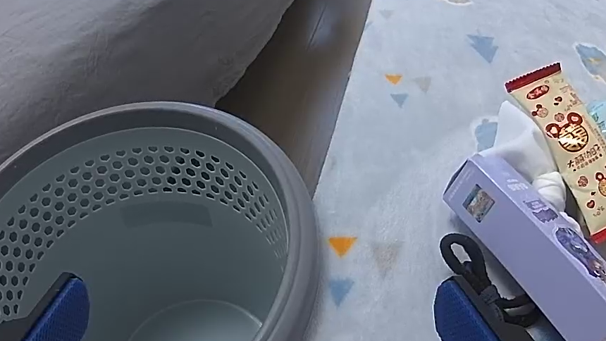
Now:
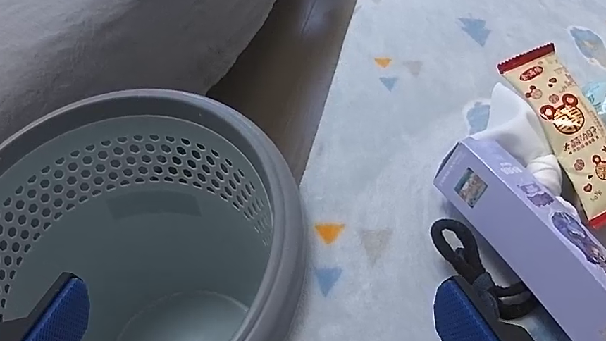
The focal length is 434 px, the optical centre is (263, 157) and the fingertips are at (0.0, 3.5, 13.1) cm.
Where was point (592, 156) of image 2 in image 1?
[596, 173]
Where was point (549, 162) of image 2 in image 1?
[554, 178]
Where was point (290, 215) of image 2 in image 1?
[304, 227]
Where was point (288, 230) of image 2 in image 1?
[302, 242]
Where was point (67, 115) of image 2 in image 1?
[83, 126]
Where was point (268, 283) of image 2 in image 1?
[284, 294]
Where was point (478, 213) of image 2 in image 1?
[485, 227]
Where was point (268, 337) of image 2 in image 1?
out of view
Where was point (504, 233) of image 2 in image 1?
[510, 247]
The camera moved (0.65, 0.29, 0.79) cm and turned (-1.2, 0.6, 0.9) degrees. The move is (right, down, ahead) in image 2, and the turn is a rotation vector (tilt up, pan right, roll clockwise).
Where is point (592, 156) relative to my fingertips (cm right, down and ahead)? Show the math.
Same point in image 1: (596, 173)
Lens distortion: too large to triangulate
Depth ~ 20.3 cm
Right of the camera ~ 19.6 cm
Down from the camera ~ 0.0 cm
Offset = (right, down, depth) - fingertips = (19.6, 0.0, 20.3) - (0.0, 3.5, 13.1) = (19.6, -3.5, 7.2) cm
Between the fingers? no
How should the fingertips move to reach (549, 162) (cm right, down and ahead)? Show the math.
Same point in image 1: (554, 178)
Lens distortion: too large to triangulate
Depth ~ 21.9 cm
Right of the camera ~ 17.2 cm
Down from the camera ~ 0.3 cm
Offset = (right, down, depth) - fingertips = (17.2, 0.3, 21.9) - (0.0, 3.5, 13.1) = (17.2, -3.2, 8.8) cm
Between the fingers? no
